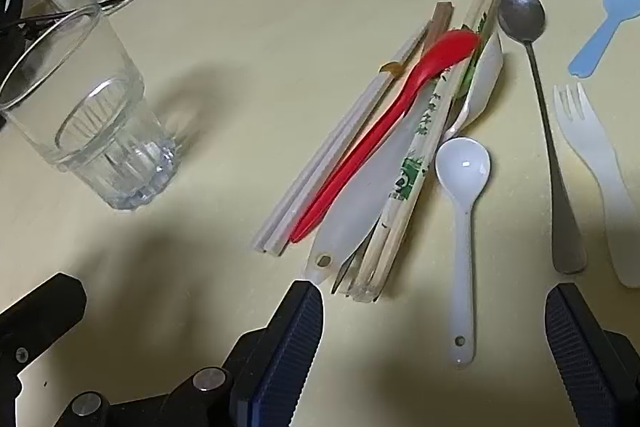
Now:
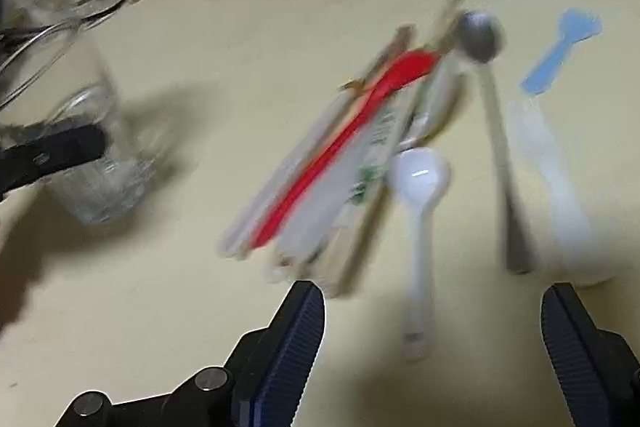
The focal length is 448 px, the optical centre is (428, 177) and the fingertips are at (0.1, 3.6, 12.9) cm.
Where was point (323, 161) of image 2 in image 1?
[362, 151]
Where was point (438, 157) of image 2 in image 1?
[482, 147]
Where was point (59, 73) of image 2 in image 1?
[80, 61]
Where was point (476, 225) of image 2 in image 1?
[521, 221]
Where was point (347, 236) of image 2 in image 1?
[391, 233]
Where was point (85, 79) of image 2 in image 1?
[106, 66]
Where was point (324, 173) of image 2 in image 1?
[363, 164]
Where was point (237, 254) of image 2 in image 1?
[273, 250]
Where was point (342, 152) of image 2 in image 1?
[382, 141]
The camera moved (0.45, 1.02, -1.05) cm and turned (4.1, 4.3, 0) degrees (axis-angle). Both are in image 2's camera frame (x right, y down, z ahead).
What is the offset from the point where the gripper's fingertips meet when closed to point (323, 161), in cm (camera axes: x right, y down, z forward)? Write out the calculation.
Match in image 1: (362, 151)
Lens distortion: small
With the camera's turn undone = (362, 151) rotated by (-4.1, -4.3, 0) degrees = (327, 183)
Parallax in y = 183 − 161 = 22 px
Pixels from centre = 183 − 177 = 6 px
Depth = (focal length × move down − pixels from centre × move ahead) ÷ parallax = (448 × 1.02 − 6 × (-1.05)) ÷ 22 = (456.96 − (-6.3)) ÷ 22 = 463.26 ÷ 22 = 21.1 cm
Right of the camera = (x − centre x) × depth ÷ focal length = (323 − 428) × 21.1 ÷ 448 = -4.9 cm
Down from the camera = (y − centre y) × depth ÷ focal length = (161 − 177) × 21.1 ÷ 448 = -0.8 cm
From the fingertips = (right, down, depth) − fingertips = (-4.9, -0.8, 21.1) − (0.1, 3.6, 12.9) = (-5.0, -4.4, 8.2) cm
Is that point where the fingertips would close? no
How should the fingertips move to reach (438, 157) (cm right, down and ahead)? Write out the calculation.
Match in image 1: (482, 147)
Lens distortion: small
With the camera's turn undone = (482, 147) rotated by (-4.1, -4.3, 0) degrees = (448, 179)
Parallax in y = 179 − 157 = 22 px
Pixels from centre = 179 − 177 = 2 px
Depth = (focal length × move down − pixels from centre × move ahead) ÷ parallax = (448 × 1.02 − 2 × (-1.05)) ÷ 22 = (456.96 − (-2.1)) ÷ 22 = 459.06 ÷ 22 = 20.9 cm
Right of the camera = (x − centre x) × depth ÷ focal length = (438 − 428) × 20.9 ÷ 448 = 0.5 cm
Down from the camera = (y − centre y) × depth ÷ focal length = (157 − 177) × 20.9 ÷ 448 = -0.9 cm
From the fingertips = (right, down, depth) − fingertips = (0.5, -0.9, 20.9) − (0.1, 3.6, 12.9) = (0.4, -4.5, 8.0) cm
Is that point where the fingertips would close? no
